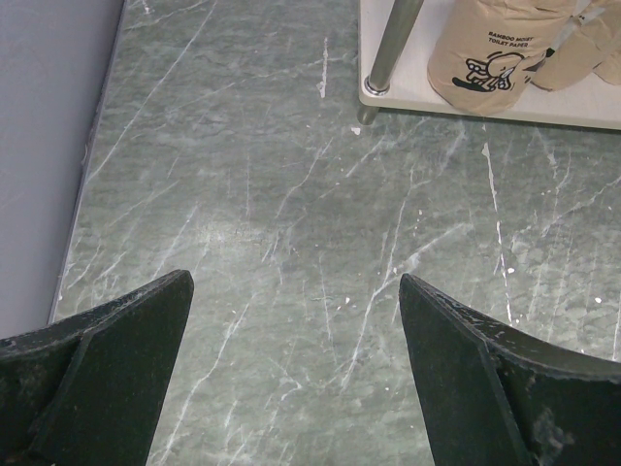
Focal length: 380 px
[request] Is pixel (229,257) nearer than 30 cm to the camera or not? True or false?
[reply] False
